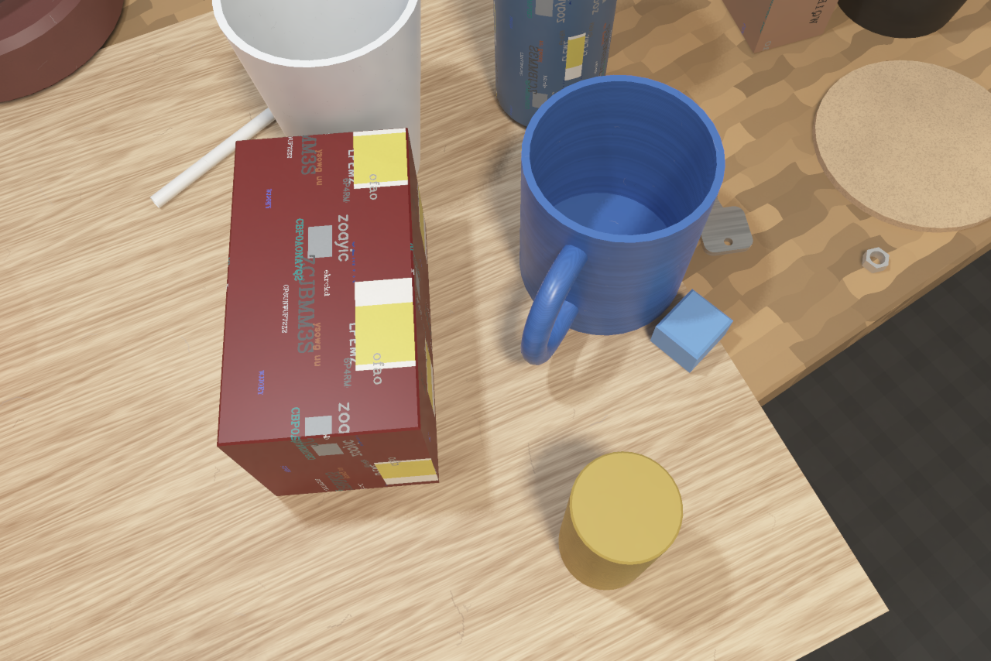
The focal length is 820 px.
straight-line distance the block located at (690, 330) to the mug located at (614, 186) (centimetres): 8.0
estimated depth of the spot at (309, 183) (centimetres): 30.1
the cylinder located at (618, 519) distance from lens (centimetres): 25.4
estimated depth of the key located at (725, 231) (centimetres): 37.2
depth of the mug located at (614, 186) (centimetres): 37.3
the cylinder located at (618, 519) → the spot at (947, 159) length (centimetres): 25.9
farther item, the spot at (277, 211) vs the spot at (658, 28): spot at (658, 28)
